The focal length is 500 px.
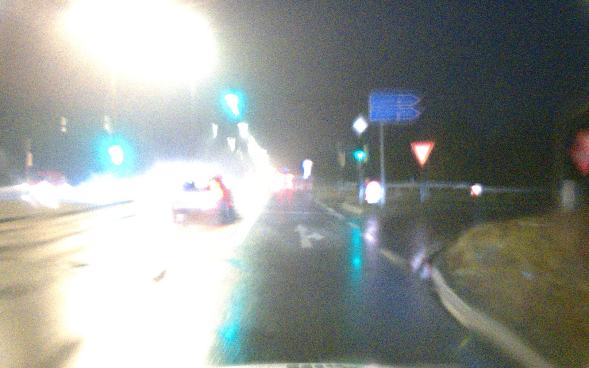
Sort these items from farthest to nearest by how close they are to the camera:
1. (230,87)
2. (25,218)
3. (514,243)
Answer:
(230,87)
(25,218)
(514,243)

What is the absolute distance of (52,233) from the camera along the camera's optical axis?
39.7 feet

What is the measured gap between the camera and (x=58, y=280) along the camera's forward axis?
701 cm

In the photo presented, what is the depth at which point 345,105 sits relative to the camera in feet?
82.9

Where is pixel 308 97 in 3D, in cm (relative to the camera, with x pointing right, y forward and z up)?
(51, 2674, 428)

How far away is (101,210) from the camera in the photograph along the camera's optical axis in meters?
19.8

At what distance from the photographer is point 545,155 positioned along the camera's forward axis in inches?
781

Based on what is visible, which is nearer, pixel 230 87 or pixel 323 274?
pixel 323 274

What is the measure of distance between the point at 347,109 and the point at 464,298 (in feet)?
69.8

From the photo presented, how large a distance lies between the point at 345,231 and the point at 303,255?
385 centimetres

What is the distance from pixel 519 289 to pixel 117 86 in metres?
24.3

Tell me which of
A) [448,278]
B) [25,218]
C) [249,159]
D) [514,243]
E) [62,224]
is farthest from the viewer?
[25,218]

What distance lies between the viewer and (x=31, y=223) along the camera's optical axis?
14.7 meters

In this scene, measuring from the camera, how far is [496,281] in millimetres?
6410

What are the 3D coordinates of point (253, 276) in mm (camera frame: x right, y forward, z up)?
(-686, 7405, -1359)

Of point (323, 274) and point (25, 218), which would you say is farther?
point (25, 218)

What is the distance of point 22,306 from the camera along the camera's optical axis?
18.5 feet

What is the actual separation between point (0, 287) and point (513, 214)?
15.1m

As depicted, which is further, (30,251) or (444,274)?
(30,251)

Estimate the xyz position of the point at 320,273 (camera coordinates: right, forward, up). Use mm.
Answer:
(336, 7741, -1370)

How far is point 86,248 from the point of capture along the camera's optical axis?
385 inches

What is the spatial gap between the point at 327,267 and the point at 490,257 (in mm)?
2728

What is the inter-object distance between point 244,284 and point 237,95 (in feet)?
66.6
